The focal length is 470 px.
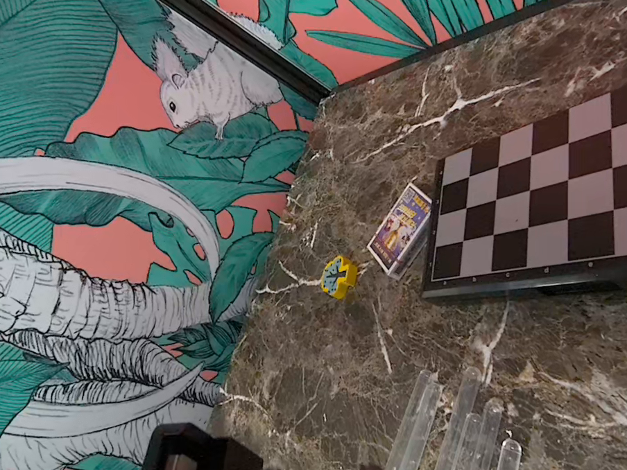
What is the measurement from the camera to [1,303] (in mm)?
648

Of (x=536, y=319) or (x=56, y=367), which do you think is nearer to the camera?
(x=536, y=319)

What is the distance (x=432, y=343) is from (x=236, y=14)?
59.3 cm

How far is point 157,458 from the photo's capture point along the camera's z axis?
15.9cm

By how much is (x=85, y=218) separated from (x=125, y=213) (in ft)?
0.186

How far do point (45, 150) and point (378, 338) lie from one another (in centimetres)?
53.4

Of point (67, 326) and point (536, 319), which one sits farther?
point (67, 326)

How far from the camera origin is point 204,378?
0.807m

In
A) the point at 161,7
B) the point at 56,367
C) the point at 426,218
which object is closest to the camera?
the point at 426,218

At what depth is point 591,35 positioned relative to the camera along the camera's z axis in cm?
42.8

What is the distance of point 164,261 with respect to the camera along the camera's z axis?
0.766 metres

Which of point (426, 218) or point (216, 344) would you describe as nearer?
point (426, 218)

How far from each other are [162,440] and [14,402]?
2.098 feet

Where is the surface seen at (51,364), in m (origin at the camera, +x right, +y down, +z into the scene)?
(-0.382, 0.175, 0.684)

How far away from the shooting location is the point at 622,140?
1.117 ft

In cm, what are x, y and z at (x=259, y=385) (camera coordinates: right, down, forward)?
(-7.9, 20.3, 68.2)

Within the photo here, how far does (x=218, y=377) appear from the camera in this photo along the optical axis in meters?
0.822

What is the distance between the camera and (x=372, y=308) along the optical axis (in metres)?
0.541

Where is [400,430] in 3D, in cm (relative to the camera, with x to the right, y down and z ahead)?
(8.0, 16.8, 43.8)

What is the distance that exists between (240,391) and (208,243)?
0.236 meters

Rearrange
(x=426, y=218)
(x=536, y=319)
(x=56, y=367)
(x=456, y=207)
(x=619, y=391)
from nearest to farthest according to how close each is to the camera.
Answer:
(x=619, y=391)
(x=536, y=319)
(x=456, y=207)
(x=426, y=218)
(x=56, y=367)

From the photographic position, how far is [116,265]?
2.386ft

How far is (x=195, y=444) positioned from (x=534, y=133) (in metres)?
0.369
